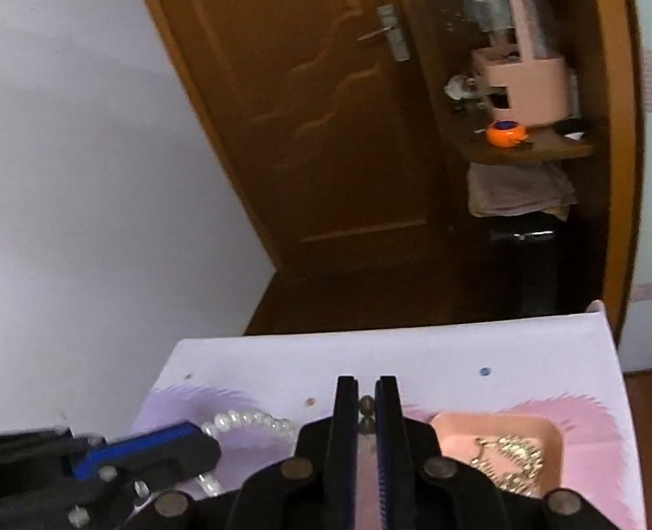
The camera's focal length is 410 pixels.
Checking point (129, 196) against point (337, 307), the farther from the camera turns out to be point (337, 307).
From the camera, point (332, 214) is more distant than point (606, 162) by 1021 mm.
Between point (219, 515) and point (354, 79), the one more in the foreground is point (219, 515).
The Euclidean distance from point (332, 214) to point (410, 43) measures 739 mm.
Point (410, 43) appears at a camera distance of 1112 mm.
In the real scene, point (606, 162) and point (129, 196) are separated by 1253 mm, point to point.
